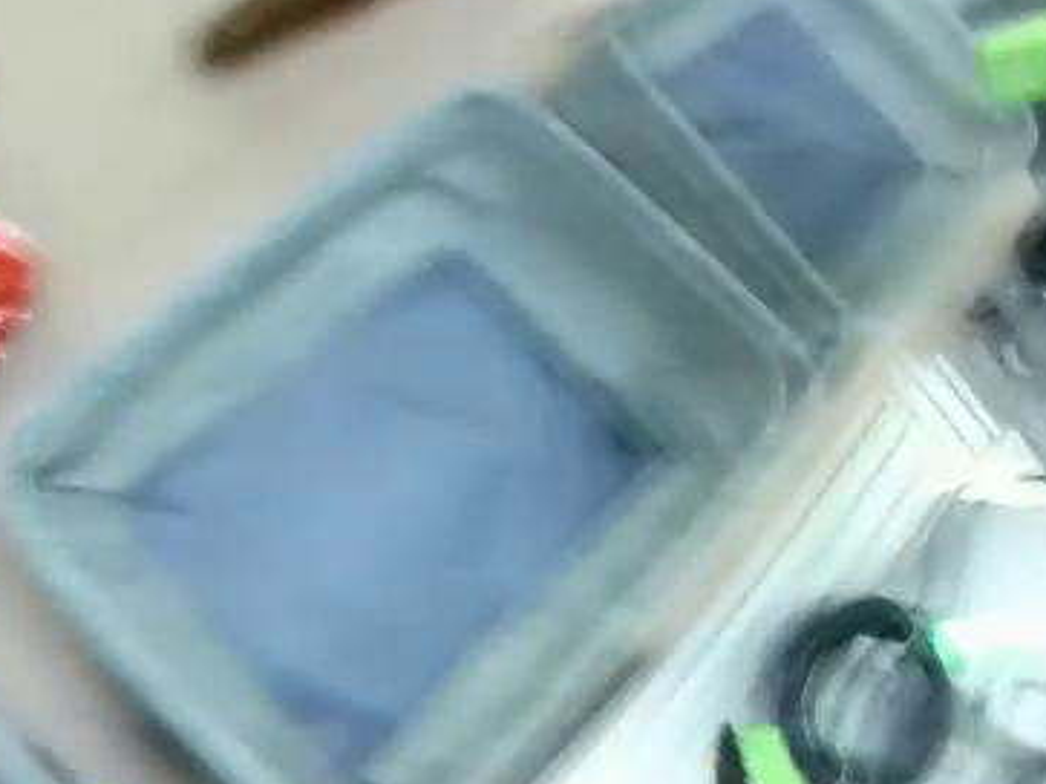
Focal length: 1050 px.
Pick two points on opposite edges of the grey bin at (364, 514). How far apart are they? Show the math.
True size ≈ 22.4 cm
Opposite edges: (217, 272), (619, 674)
Apparent size = √((619 − 217)² + (674 − 272)²) = 569 px
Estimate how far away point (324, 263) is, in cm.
48.7
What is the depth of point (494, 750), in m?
0.38
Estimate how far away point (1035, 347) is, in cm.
170.1
